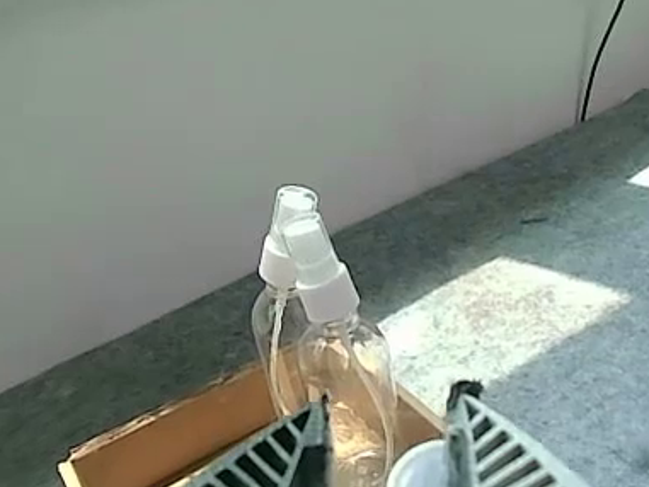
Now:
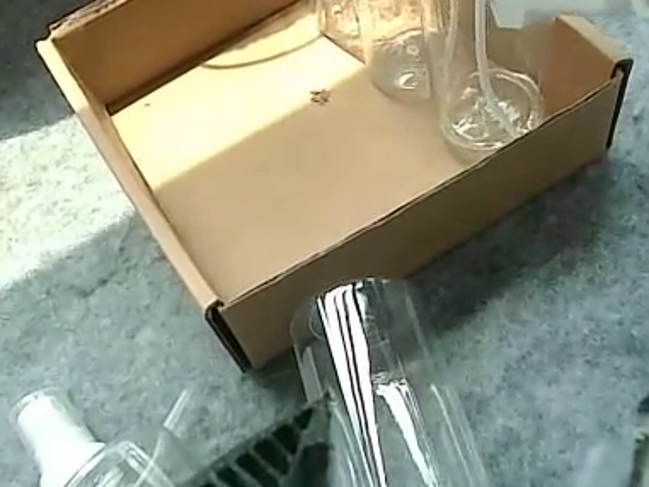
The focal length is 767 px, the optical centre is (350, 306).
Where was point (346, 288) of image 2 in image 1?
out of view
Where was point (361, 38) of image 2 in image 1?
hidden
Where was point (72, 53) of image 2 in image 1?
[85, 470]
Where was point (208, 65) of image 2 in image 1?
[194, 476]
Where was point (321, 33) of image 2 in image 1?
hidden
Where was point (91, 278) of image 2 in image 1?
out of view
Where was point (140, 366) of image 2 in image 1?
out of view
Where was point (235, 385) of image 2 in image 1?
out of view
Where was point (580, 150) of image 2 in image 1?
out of view
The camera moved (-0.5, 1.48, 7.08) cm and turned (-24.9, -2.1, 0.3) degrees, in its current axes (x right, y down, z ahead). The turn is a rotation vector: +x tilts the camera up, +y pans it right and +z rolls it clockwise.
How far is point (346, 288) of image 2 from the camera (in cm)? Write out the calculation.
Match in image 1: out of view, so can't triangulate
Estimated depth ≈ 23.6 cm
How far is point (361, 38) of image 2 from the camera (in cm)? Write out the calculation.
Match in image 1: hidden, so can't triangulate
Estimated depth ≈ 30.8 cm
